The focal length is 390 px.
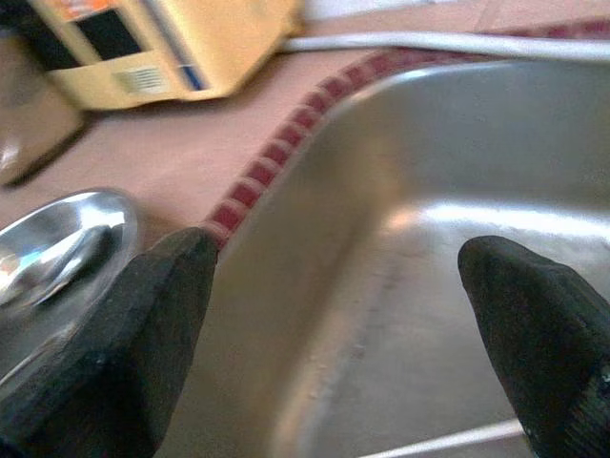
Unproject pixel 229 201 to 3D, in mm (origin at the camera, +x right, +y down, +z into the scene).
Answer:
(-47, -14, 242)

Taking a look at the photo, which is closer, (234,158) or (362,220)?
(234,158)

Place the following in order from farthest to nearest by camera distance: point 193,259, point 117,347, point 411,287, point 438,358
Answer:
point 411,287 → point 438,358 → point 193,259 → point 117,347

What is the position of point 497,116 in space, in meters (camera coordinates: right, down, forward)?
(0.133, -0.073, 0.259)

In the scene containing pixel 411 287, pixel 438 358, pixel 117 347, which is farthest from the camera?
pixel 411 287

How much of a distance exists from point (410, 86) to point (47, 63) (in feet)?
1.01

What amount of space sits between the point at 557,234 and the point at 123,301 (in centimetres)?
33.2

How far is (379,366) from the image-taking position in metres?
0.30

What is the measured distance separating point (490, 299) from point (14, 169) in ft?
1.41

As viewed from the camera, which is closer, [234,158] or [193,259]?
[193,259]

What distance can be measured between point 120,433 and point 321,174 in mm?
250

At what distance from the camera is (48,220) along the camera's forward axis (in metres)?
0.23

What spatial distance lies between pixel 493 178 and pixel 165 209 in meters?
0.25

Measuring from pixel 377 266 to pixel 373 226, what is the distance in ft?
0.12

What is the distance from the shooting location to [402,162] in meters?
0.32

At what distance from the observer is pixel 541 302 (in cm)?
7.0

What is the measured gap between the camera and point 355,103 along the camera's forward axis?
0.932ft

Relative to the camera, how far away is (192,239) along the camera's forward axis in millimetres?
90

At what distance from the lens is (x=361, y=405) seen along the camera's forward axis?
290mm

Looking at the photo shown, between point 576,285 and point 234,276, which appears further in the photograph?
point 234,276

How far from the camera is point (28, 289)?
0.22m

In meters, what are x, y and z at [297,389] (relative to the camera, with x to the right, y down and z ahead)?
(-0.004, 0.130, 0.296)

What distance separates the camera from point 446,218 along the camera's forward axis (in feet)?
1.13
